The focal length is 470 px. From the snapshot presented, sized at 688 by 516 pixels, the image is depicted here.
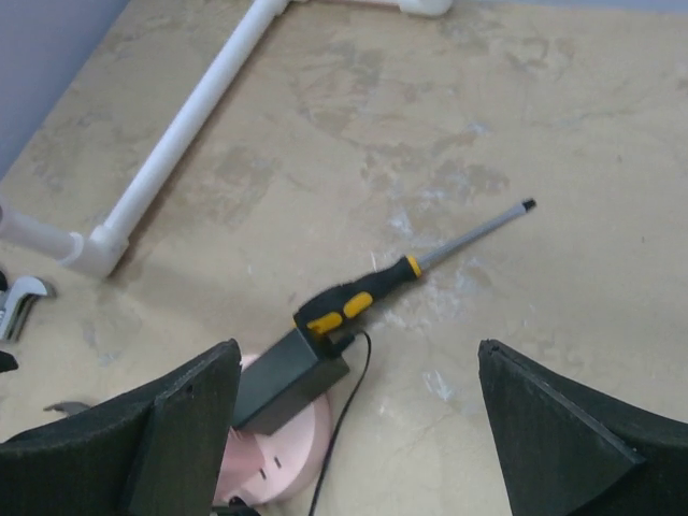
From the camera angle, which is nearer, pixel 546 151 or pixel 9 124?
pixel 546 151

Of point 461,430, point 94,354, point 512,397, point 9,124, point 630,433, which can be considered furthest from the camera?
point 9,124

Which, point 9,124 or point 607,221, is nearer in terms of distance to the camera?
point 607,221

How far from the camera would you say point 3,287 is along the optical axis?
51.5cm

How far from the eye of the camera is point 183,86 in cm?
54.9

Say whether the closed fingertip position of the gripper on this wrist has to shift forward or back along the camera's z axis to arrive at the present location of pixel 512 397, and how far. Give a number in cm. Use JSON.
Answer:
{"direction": "back", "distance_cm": 3.7}

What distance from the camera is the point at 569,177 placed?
13.35 inches

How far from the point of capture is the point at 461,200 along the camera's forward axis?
0.364 meters

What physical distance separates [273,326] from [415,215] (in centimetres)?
14.6

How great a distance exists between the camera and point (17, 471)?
2.08 inches

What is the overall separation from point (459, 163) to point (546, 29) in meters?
0.147

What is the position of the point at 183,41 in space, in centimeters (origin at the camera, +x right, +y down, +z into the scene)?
(-19.7, -26.6, 58.4)

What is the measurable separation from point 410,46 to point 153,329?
35.6 cm

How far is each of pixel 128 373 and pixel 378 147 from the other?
298 millimetres

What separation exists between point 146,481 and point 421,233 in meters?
0.304

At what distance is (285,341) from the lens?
291mm

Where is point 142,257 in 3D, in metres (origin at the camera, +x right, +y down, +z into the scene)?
(-0.197, 0.000, 0.467)

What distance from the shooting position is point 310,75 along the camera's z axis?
48.0 centimetres

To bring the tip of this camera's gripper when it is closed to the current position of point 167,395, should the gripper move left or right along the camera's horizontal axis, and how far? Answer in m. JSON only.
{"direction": "left", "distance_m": 0.040}

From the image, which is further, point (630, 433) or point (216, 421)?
point (216, 421)

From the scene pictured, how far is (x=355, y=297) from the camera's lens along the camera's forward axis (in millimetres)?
338

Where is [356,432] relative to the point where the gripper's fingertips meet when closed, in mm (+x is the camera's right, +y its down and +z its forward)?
(4, 94, 179)

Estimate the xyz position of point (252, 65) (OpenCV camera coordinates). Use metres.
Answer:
(-0.100, -0.212, 0.519)

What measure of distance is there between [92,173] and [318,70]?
0.286 meters

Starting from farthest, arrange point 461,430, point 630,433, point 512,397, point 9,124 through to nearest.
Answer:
1. point 9,124
2. point 461,430
3. point 512,397
4. point 630,433

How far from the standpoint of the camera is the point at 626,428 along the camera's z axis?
69 millimetres

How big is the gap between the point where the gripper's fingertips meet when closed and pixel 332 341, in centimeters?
21.4
